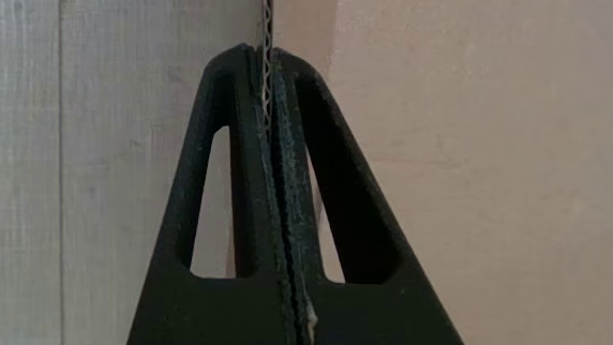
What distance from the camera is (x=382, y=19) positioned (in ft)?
1.081

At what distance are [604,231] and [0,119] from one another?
0.991 ft

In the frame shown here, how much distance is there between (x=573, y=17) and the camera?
13.17 inches

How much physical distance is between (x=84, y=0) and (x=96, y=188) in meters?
0.098

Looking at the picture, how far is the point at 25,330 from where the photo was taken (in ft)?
1.177

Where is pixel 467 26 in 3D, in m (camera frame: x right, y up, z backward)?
(0.074, 0.069, -0.333)

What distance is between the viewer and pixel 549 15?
33.4 cm

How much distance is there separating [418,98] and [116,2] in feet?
0.516

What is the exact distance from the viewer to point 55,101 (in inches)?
13.38

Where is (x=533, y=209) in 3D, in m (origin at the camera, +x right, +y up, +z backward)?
(0.106, -0.016, -0.353)

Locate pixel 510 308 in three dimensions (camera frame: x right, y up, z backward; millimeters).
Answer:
(97, -64, -363)

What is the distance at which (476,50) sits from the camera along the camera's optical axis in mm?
335

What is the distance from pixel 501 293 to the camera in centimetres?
36.1

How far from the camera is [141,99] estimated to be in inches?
13.85

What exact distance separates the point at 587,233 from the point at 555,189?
27 millimetres

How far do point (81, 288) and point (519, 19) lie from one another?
0.842 ft

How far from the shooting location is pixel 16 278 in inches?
13.87

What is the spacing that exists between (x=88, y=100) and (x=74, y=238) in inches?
2.90
